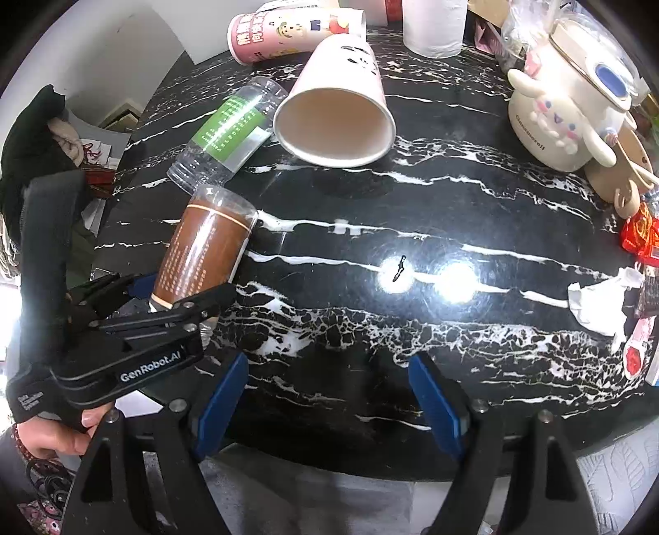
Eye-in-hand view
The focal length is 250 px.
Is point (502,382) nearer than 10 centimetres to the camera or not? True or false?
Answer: false
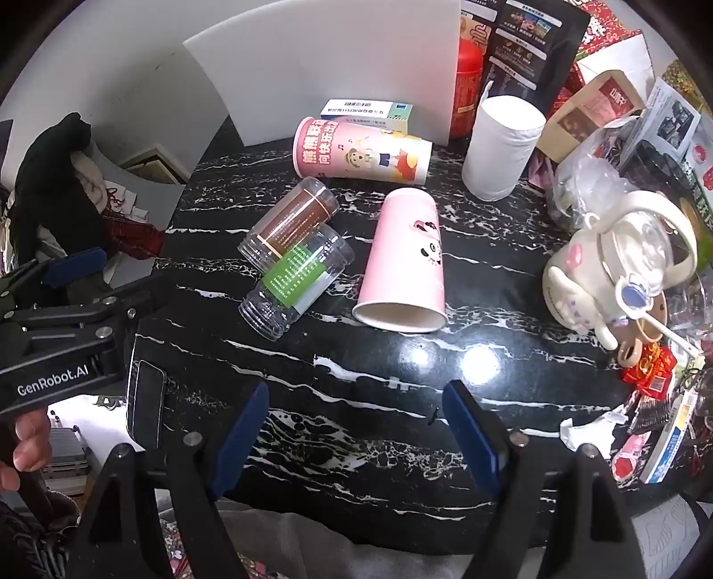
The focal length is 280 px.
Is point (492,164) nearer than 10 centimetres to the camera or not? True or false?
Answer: false
